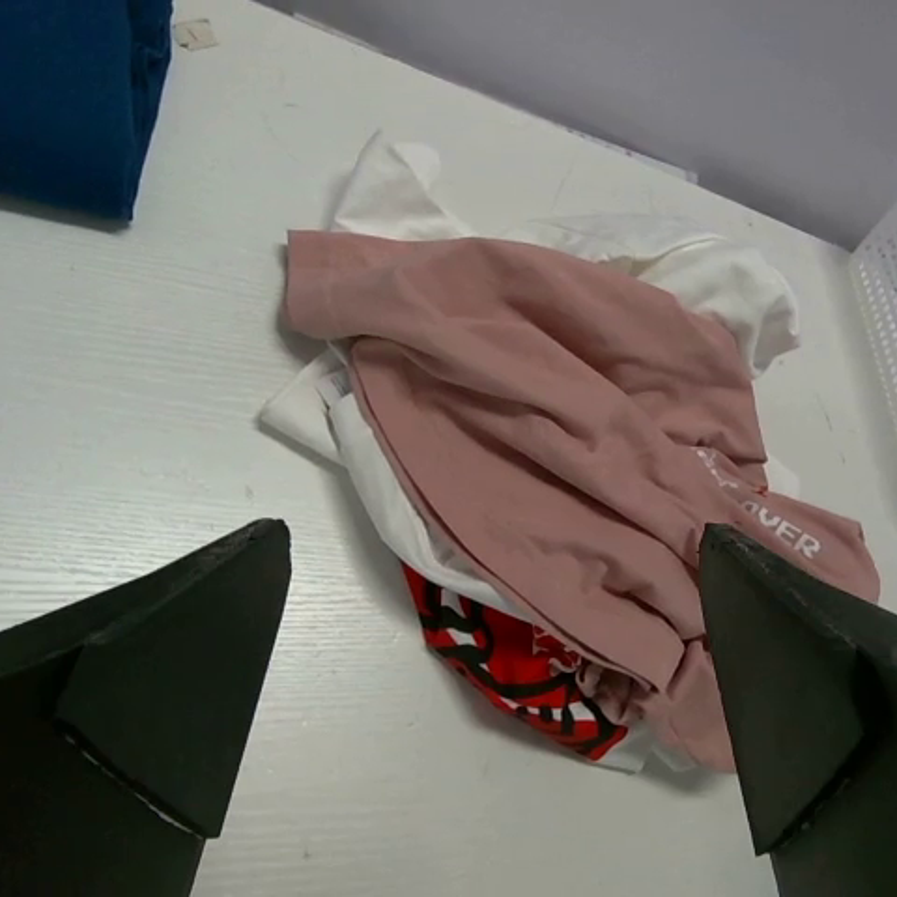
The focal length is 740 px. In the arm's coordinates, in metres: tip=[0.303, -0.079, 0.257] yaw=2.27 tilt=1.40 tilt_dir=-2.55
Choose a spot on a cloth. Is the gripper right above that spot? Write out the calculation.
Cloth: pixel (533, 374)
Spot straight below the gripper: (229, 702)
Error right in the picture ≈ 0.115 m
Error up in the picture ≈ 0.172 m
Picture right, in the arm's axes = (cos(yaw), sin(yaw)) = (cos(2.27), sin(2.27)) = (-0.644, 0.765)
Picture up, in the arm's axes = (-sin(yaw), cos(yaw)) = (-0.765, -0.644)
Move = error right × picture right + error up × picture up = 0.115 × (-0.644, 0.765) + 0.172 × (-0.765, -0.644) = (-0.206, -0.023) m
Goal = tip + move = (0.303, -0.079) + (-0.206, -0.023) = (0.097, -0.102) m
Length of the move = √((-0.206)² + (-0.023)²) = 0.207 m
Lined up (within 0.02 m)? 0.207 ≥ 0.02, so no
